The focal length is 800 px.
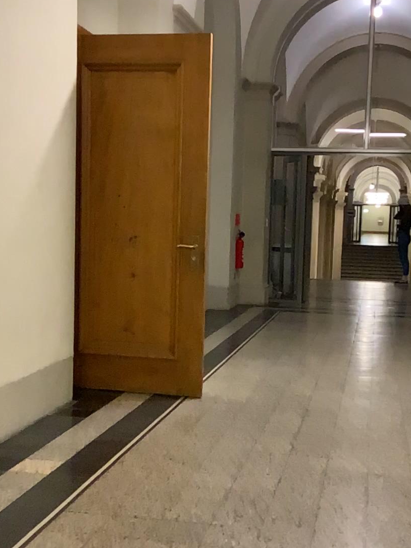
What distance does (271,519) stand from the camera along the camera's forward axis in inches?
124

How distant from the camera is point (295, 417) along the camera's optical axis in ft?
15.6

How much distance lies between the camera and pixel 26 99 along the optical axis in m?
4.36

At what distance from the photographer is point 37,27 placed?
449 cm

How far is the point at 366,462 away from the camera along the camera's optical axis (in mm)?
3901

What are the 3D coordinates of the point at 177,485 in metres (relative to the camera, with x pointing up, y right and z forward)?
(-0.93, -0.12, 3.54)

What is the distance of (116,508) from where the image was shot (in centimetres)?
326

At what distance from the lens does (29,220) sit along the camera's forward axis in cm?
448

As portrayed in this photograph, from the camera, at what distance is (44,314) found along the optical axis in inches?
187

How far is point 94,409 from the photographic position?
478 centimetres
